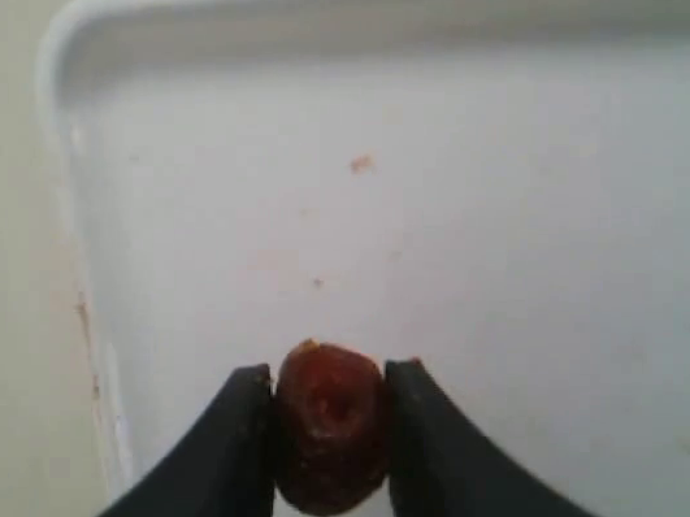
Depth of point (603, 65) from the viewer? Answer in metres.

0.123

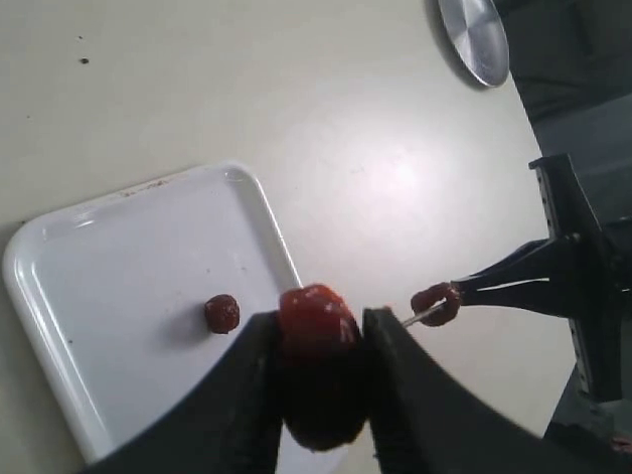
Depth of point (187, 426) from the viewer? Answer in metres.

0.073

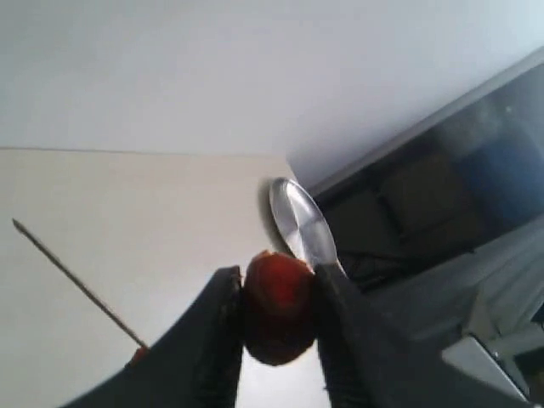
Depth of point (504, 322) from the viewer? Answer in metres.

1.858

